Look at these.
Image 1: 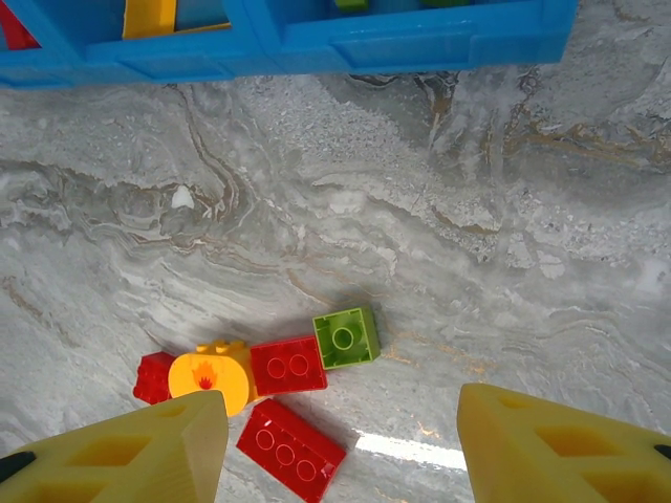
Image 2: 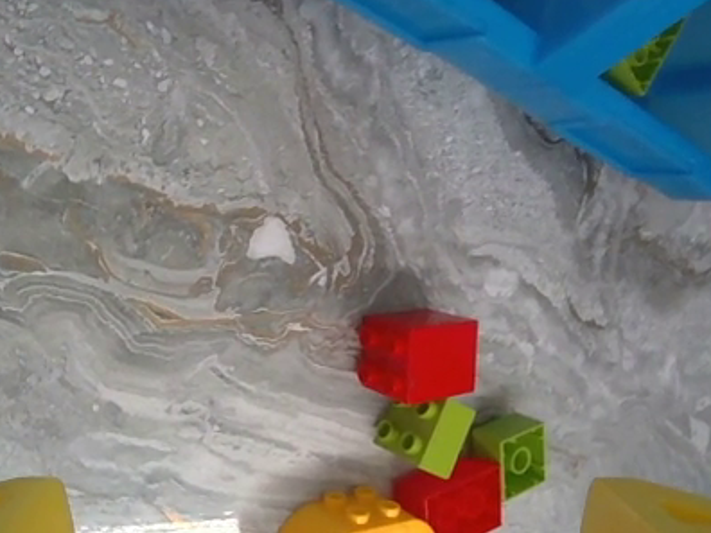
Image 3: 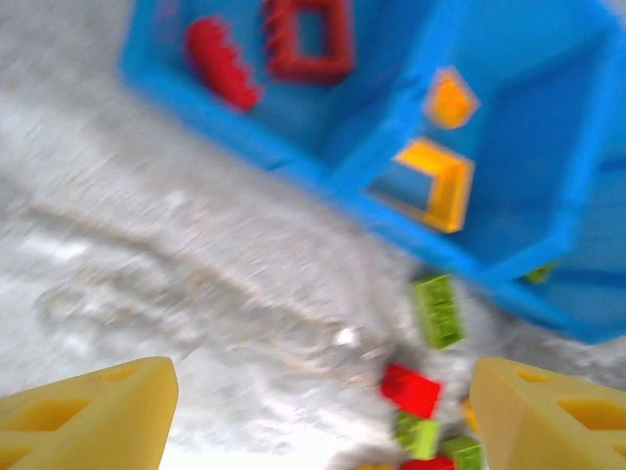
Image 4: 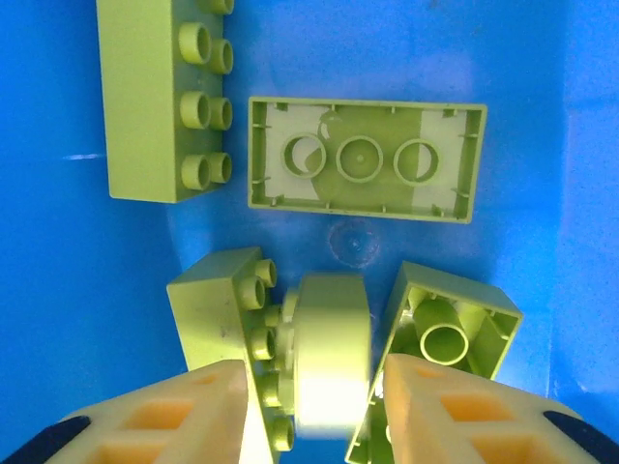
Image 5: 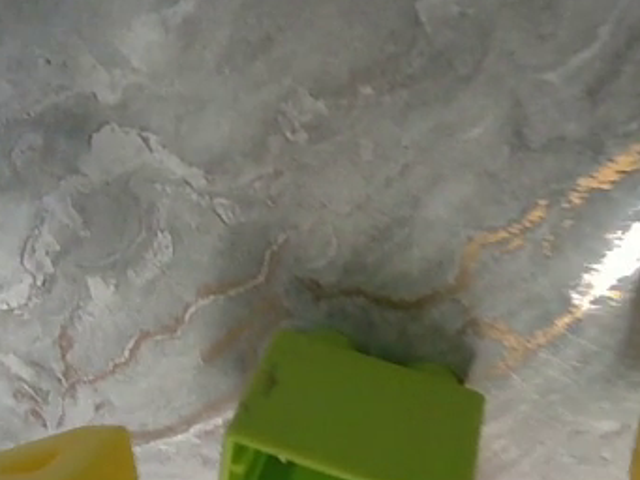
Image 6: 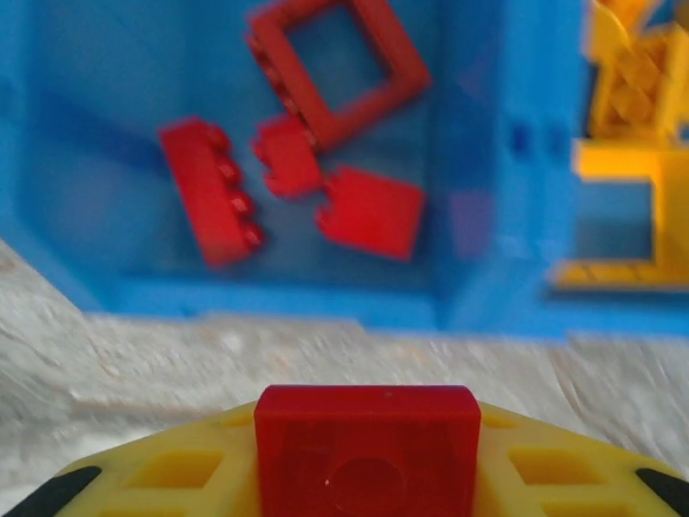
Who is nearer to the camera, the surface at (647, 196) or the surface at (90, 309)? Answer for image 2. the surface at (90, 309)
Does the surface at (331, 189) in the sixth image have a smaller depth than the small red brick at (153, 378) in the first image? yes
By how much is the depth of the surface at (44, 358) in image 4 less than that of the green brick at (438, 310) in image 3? 26.3 centimeters
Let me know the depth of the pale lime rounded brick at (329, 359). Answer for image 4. ~9.5 centimeters
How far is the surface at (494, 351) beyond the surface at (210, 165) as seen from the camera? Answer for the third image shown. ~10.5 centimeters
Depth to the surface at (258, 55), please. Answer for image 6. ~20.9 centimeters
